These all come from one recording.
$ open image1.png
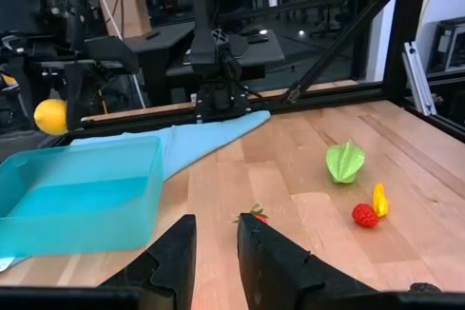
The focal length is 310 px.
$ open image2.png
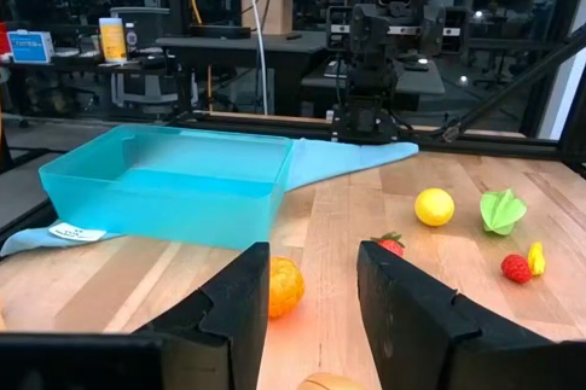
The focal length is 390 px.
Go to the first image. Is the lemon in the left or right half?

left

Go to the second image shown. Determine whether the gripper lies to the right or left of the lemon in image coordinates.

left

